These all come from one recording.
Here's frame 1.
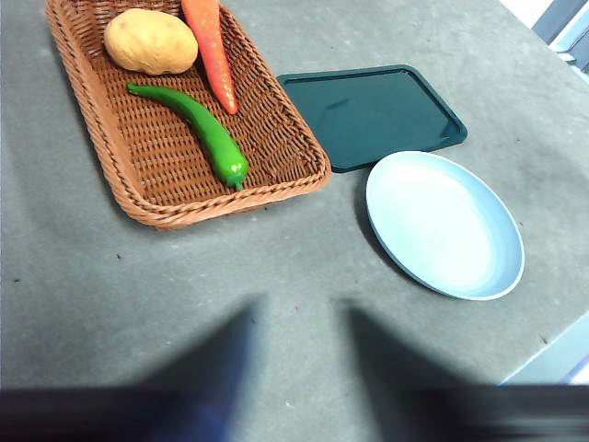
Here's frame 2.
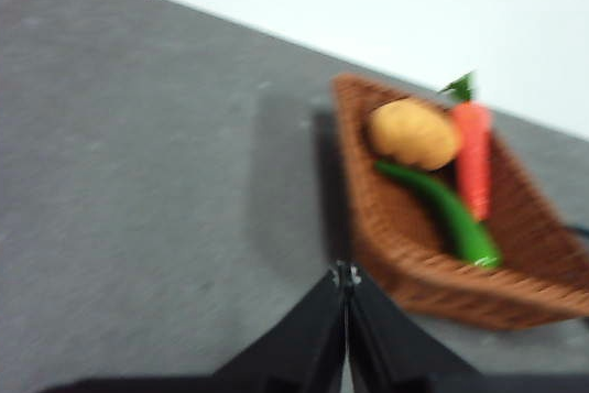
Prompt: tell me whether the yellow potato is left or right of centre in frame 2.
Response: right

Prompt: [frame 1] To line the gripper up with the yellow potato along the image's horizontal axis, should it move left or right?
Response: left

